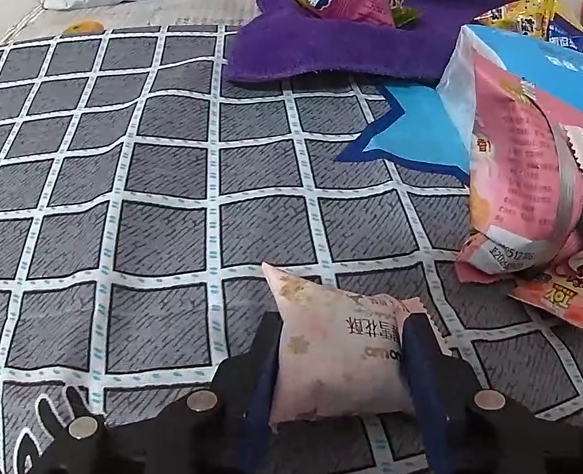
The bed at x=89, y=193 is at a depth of 165 mm.
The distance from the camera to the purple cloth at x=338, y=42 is 209 mm.
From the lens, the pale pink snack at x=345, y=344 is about 108 mm away.
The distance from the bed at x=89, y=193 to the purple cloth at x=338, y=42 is 155 mm.
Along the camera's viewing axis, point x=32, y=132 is 191 mm out.
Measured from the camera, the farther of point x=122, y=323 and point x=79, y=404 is point x=122, y=323.
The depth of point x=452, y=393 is 78 mm.
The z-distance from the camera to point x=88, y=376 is 114 mm.
